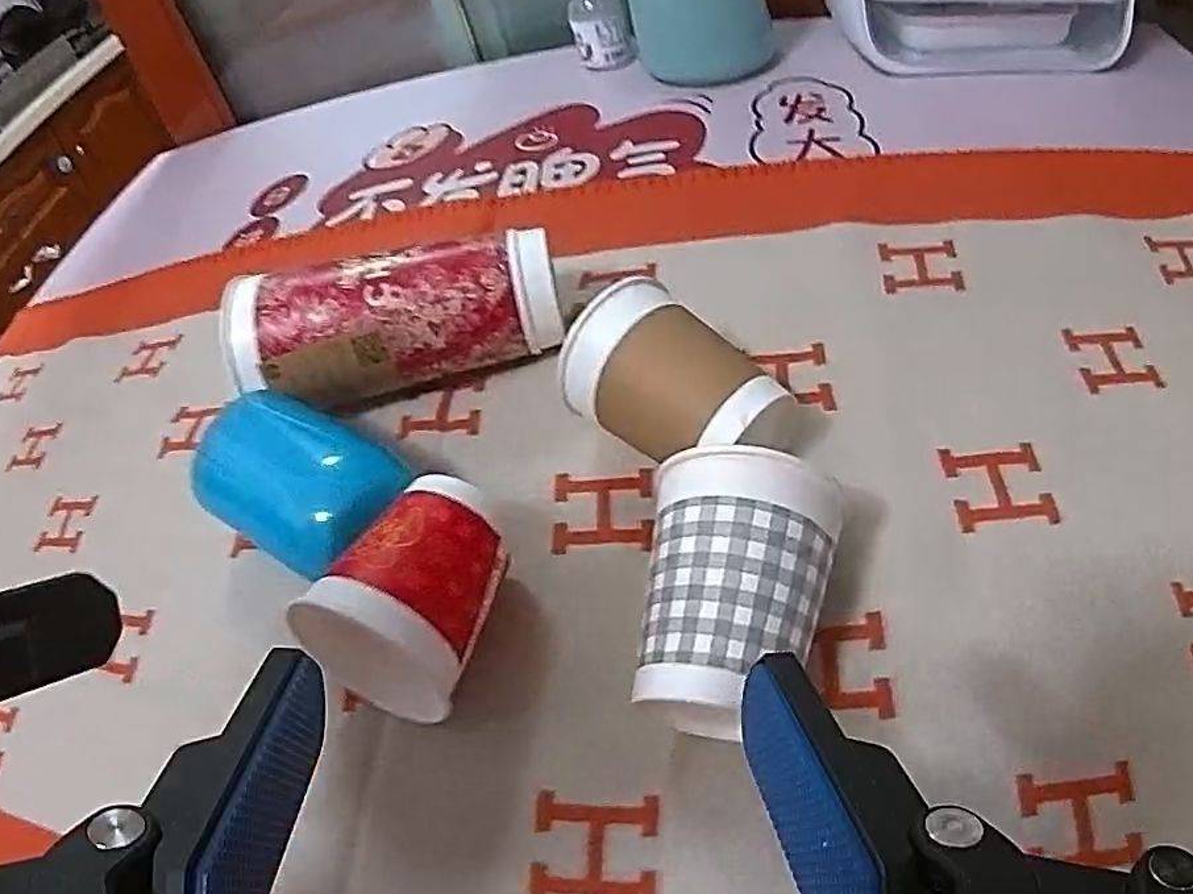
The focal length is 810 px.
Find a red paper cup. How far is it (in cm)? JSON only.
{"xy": [398, 614], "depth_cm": 27.9}
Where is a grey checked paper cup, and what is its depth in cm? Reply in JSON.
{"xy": [748, 524], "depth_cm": 25.7}
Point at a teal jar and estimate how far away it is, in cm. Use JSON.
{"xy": [697, 8], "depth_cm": 54.3}
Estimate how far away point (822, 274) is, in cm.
41.8
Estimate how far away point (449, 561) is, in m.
0.299
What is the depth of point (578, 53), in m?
0.708
